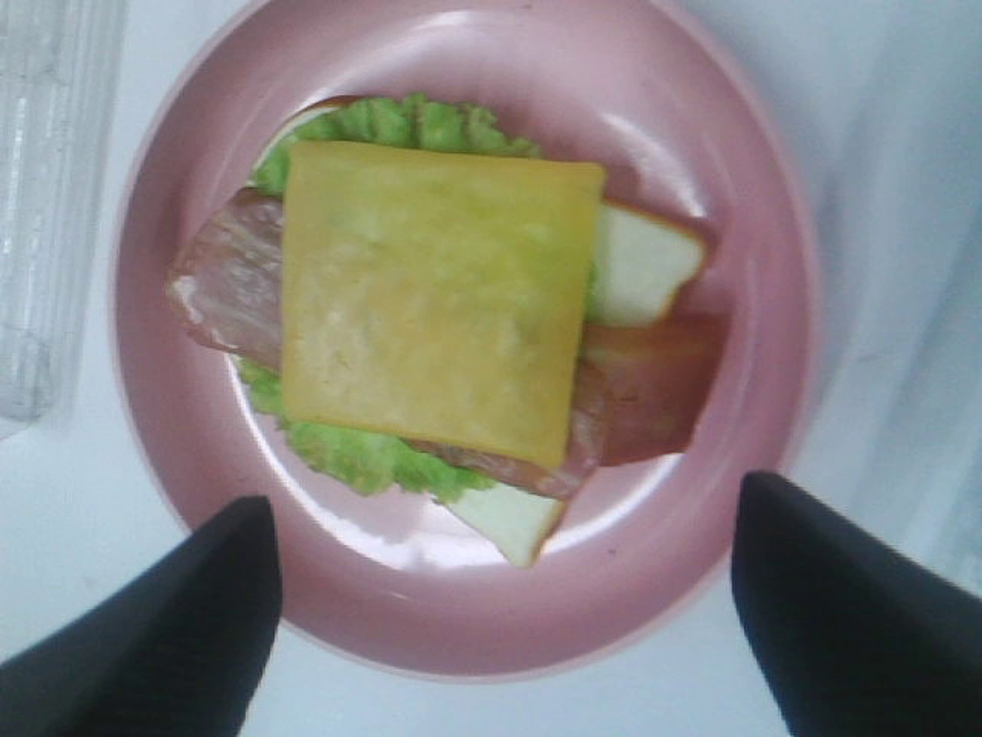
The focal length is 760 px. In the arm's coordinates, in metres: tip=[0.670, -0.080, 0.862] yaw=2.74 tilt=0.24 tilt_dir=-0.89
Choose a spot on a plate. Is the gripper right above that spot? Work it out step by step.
Plate: pixel (619, 85)
Going straight down, the gripper lands at: (551, 384)
Gap right in the picture ≈ 0.011 m
Gap up in the picture ≈ 0.075 m
Picture right, in the arm's axes = (cos(yaw), sin(yaw)) = (cos(2.74), sin(2.74)) = (-0.920, 0.391)
Picture up, in the arm's axes = (-sin(yaw), cos(yaw)) = (-0.391, -0.920)
Move = gap right × picture right + gap up × picture up = 0.011 × (-0.920, 0.391) + 0.075 × (-0.391, -0.920) = (-0.039, -0.065) m
Goal = tip + move = (0.670, -0.080) + (-0.039, -0.065) = (0.631, -0.145) m
Length of the move = √((-0.039)² + (-0.065)²) = 0.076 m
Lined up (within 0.02 m)? 0.076 ≥ 0.02, so no
